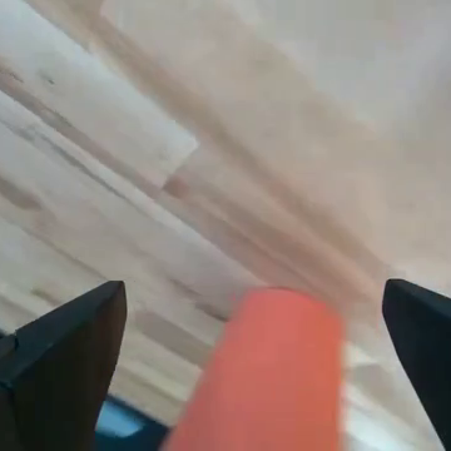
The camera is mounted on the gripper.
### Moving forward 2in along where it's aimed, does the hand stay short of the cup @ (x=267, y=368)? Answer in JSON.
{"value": false}

